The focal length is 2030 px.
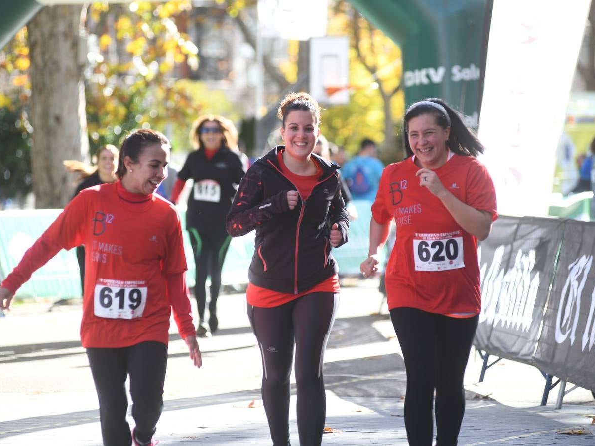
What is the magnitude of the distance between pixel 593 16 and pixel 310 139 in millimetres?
52551

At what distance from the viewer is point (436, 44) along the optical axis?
1992cm

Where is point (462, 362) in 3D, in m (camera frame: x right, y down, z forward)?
(0.79, 0.67, 9.73)

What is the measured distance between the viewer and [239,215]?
995cm

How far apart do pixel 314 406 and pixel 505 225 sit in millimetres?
6363

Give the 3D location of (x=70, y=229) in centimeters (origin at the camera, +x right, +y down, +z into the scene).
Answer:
(-102, 3, 912)

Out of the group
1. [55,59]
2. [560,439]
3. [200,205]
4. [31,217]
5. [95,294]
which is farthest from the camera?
[55,59]

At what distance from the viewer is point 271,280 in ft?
32.2

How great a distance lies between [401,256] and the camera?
32.0 feet

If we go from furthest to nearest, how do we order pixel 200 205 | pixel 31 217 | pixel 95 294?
pixel 31 217
pixel 200 205
pixel 95 294

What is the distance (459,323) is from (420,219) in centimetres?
53

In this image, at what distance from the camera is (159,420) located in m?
12.6

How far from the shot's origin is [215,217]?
1914 centimetres

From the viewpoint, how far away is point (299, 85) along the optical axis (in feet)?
125

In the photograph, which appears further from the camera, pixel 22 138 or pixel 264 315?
pixel 22 138

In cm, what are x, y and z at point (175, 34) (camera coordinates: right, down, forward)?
(-259, -402, 4316)

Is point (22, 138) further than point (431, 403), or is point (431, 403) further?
point (22, 138)

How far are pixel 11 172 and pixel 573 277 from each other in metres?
42.9

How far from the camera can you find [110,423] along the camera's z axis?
353 inches

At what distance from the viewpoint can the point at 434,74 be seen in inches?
788

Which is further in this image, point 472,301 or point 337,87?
point 337,87

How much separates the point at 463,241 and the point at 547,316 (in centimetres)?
434

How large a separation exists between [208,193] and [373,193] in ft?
43.0
